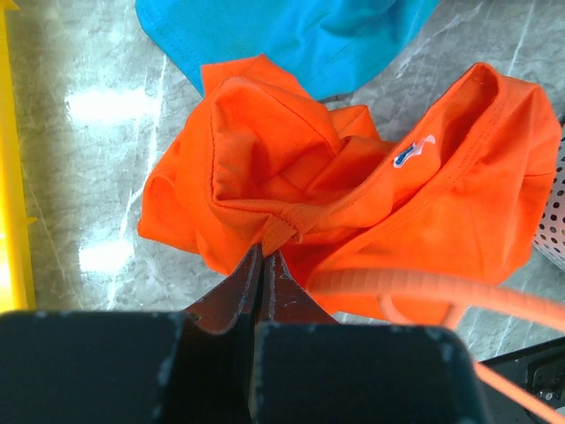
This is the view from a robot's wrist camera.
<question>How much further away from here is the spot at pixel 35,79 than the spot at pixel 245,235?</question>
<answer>2.5 inches.</answer>
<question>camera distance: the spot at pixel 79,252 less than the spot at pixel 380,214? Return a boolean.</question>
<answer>False</answer>
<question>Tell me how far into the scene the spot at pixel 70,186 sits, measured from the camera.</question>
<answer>9.1 inches.</answer>
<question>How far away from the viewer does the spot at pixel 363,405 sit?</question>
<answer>1.1 inches.</answer>
